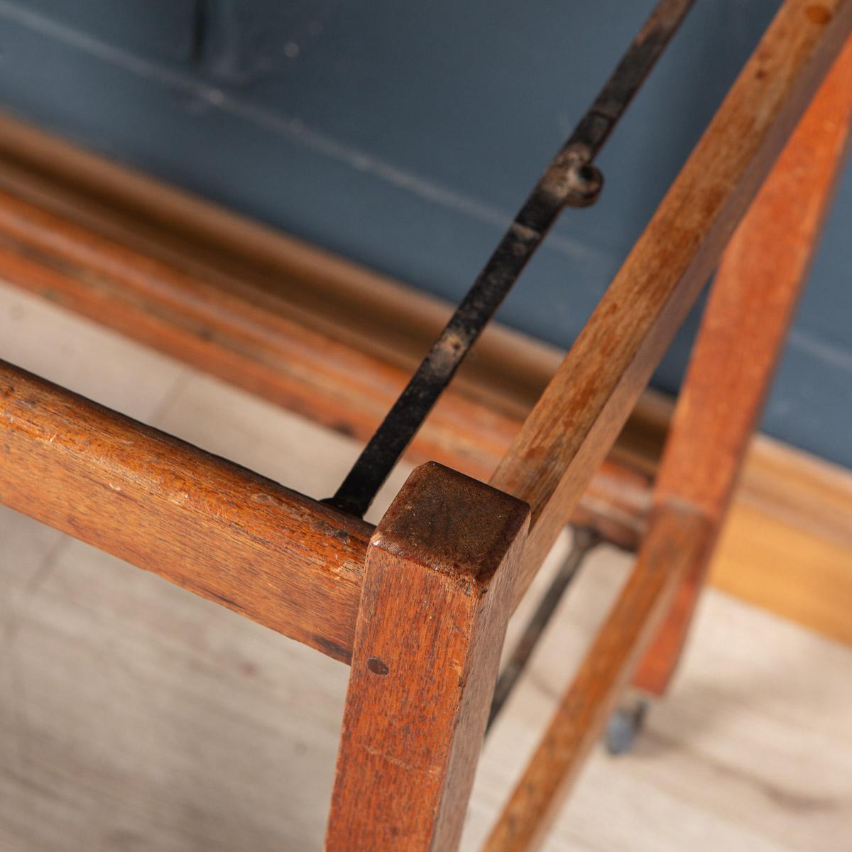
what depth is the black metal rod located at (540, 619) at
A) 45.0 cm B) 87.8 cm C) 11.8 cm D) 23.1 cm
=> B
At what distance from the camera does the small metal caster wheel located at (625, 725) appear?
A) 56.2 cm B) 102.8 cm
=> B
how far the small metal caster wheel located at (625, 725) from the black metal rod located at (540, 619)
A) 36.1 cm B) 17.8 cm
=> B
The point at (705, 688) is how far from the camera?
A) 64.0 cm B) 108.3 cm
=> B
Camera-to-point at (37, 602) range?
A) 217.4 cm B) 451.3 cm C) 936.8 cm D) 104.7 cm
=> D
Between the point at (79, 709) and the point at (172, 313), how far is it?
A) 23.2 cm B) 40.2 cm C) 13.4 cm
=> A
